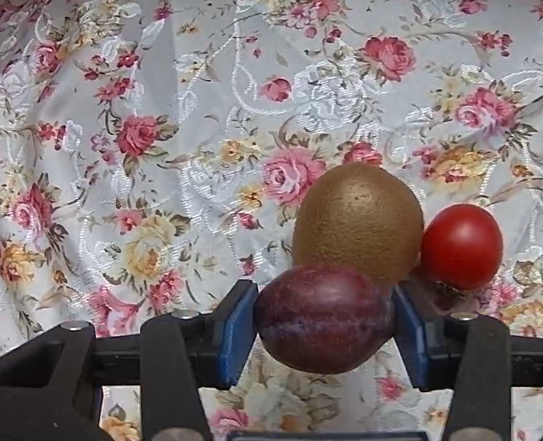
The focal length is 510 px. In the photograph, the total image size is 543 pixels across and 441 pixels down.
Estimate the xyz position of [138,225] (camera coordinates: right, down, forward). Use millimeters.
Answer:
(-62, 3, 232)

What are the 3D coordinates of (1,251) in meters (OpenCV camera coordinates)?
(-0.141, 0.019, 0.236)

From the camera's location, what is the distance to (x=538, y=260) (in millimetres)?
198

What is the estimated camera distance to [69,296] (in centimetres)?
22.6

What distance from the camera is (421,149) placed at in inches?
8.59

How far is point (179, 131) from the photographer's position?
241mm

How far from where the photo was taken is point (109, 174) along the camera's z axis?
0.791ft

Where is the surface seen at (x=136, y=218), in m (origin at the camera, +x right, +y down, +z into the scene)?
(-0.064, 0.000, 0.233)

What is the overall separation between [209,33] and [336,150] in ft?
0.312

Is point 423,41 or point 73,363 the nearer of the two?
point 73,363

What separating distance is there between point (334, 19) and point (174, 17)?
0.087m

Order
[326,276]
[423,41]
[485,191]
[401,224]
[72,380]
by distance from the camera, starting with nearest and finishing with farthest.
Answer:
[72,380], [326,276], [401,224], [485,191], [423,41]

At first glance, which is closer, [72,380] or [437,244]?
[72,380]

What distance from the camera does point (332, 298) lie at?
127mm

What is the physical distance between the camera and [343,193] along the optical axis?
0.175 meters

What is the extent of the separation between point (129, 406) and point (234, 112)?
0.146 meters

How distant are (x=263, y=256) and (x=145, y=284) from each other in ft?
0.182

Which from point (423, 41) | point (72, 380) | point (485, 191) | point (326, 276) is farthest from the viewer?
point (423, 41)

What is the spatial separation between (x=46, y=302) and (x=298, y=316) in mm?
156

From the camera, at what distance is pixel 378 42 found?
23.5 cm

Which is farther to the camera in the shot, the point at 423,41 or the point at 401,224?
the point at 423,41

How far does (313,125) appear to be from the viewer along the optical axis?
230 millimetres

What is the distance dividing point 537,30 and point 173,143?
195 mm
